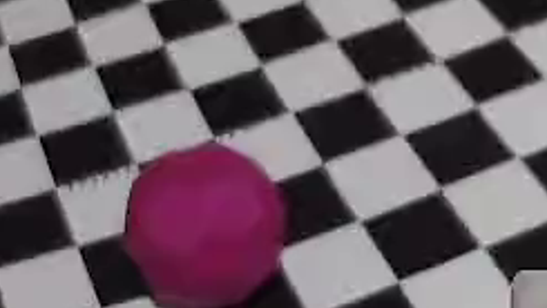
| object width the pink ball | 1.2 inches |
